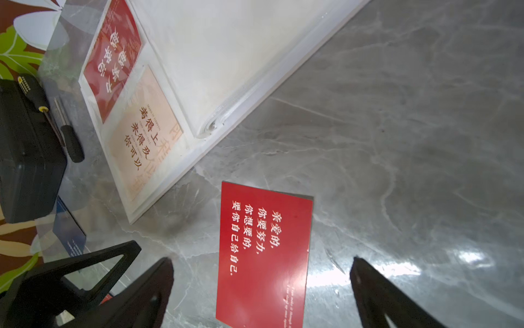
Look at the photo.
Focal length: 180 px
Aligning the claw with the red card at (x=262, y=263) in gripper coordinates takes 0.1 centimetres right and 6.8 centimetres down.
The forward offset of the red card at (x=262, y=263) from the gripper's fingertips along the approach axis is 5.3 centimetres.
